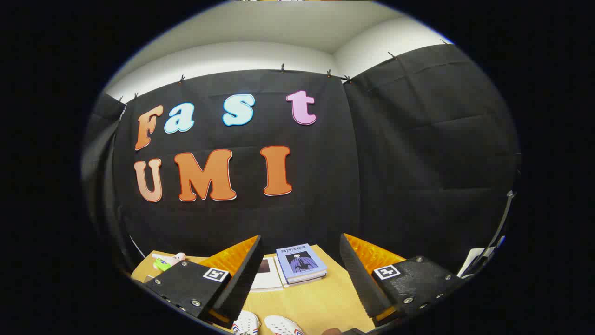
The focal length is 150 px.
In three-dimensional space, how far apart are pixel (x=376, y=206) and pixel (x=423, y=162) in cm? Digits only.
41.4
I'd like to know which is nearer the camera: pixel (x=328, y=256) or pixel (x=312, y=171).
pixel (x=328, y=256)
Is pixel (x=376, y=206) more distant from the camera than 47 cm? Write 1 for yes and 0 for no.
1
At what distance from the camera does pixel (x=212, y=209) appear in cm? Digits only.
69.6
